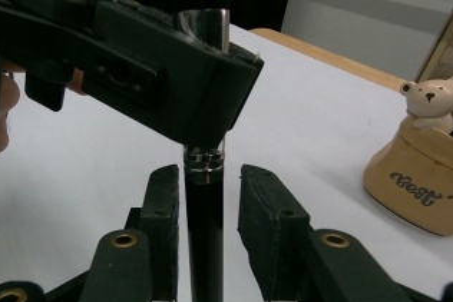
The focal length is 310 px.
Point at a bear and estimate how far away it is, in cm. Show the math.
Pixel: (433, 96)
Endpoints: (434, 79), (442, 130)
Size in the image = √((442 - 434)² + (130 - 79)²) = 52 px
True size ≈ 3.4 cm
Distance = focal length · true size / size in the image = 310 · 3.4 / 52 = 20.3 cm
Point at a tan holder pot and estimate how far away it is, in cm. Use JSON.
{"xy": [425, 176], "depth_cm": 21.5}
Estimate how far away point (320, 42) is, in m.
1.531
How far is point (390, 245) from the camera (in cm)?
22.7
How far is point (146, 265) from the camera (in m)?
0.062
